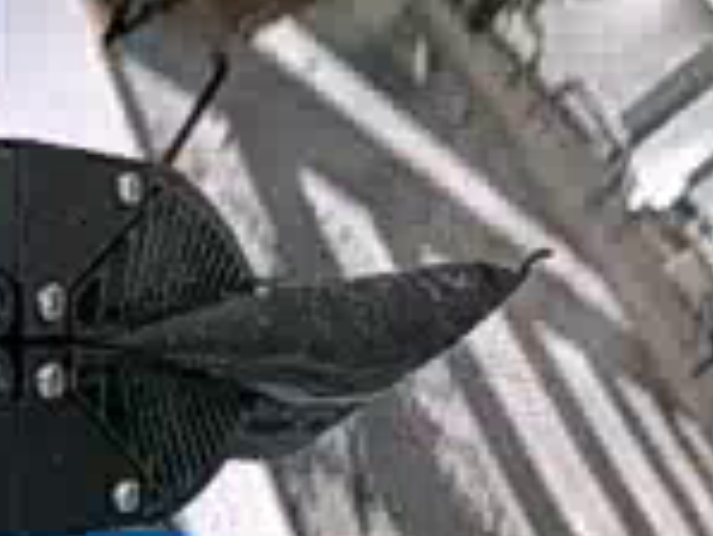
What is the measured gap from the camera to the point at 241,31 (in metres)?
2.428

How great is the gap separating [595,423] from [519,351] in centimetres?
53.8

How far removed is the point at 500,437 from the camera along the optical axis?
339.9 cm

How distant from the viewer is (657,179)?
7.522 meters

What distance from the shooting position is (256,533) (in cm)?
55.6

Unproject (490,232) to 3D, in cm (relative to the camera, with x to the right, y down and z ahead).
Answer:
(70.2, -18.4, 537.3)

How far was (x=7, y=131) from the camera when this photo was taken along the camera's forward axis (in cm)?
64.3

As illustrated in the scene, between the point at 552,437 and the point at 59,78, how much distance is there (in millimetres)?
3325

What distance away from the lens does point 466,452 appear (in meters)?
3.083

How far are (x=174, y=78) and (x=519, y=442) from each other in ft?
5.182

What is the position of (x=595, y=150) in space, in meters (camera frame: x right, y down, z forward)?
(1.777, -0.875, 7.604)

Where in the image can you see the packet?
[366, 337]

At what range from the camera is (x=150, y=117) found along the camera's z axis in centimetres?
296.5

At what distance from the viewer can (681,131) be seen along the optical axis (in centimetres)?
742.0

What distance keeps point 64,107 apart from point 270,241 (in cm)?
228.0
